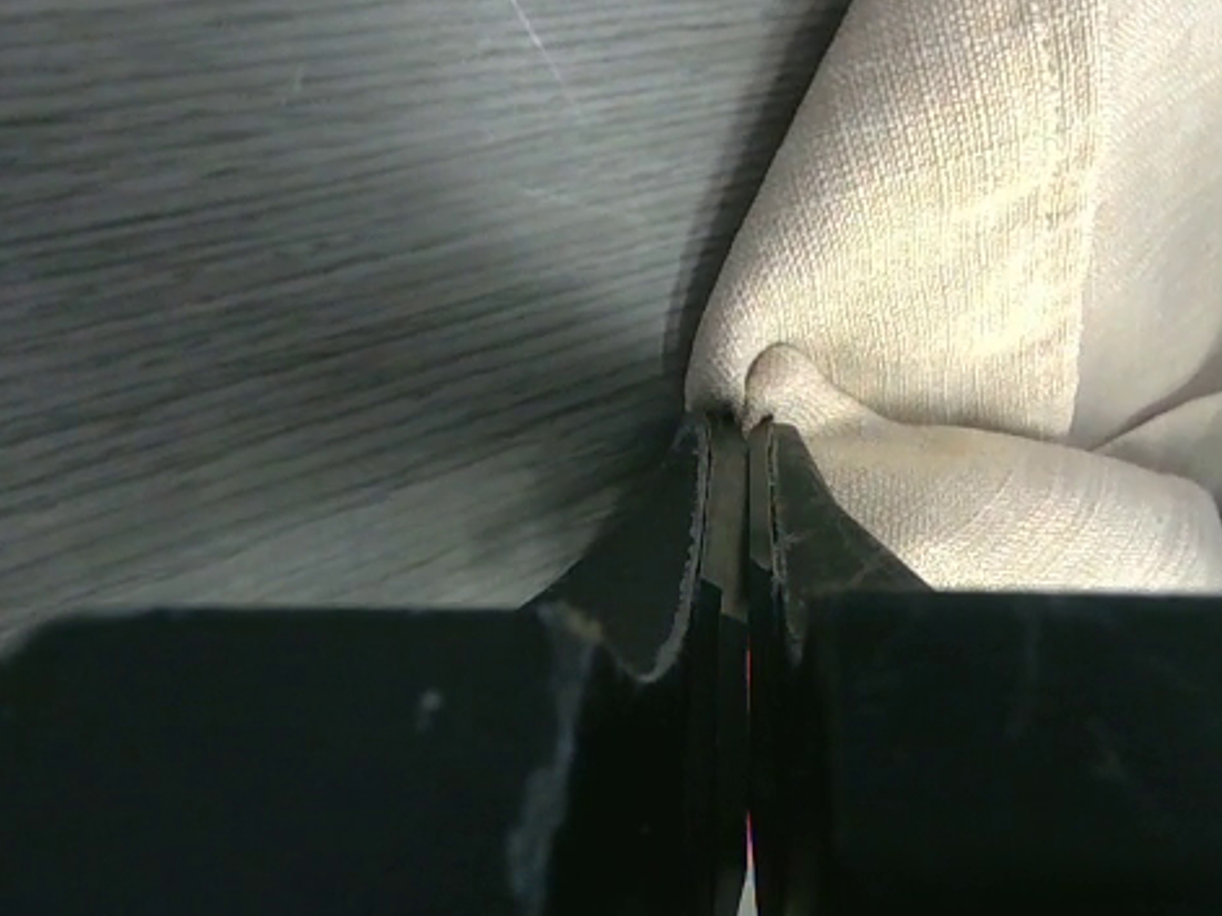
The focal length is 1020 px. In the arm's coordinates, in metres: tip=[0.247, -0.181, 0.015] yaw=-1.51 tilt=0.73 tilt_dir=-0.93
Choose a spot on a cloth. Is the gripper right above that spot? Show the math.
Cloth: at (1197, 247)
Where the gripper would land: (712, 418)
Offset right in the picture ≈ 0.125 m
Offset up in the picture ≈ -0.005 m, ignoring height (the point only appears above the landing spot because of the viewpoint)
Picture right, in the arm's axes = (cos(yaw), sin(yaw)) = (cos(-1.51), sin(-1.51)) = (0.061, -0.998)
Picture up, in the arm's axes = (-sin(yaw), cos(yaw)) = (0.998, 0.061)
Move = offset right * picture right + offset up * picture up = 0.125 * (0.061, -0.998) + (-0.005) * (0.998, 0.061) = (0.003, -0.125) m
New position = tip + move = (0.247, -0.181) + (0.003, -0.125) = (0.250, -0.306) m
Length of the move = sqrt(0.003^2 + (-0.125)^2) = 0.125 m
Lined up (within 0.02 m)? 0.125 >= 0.02, so no
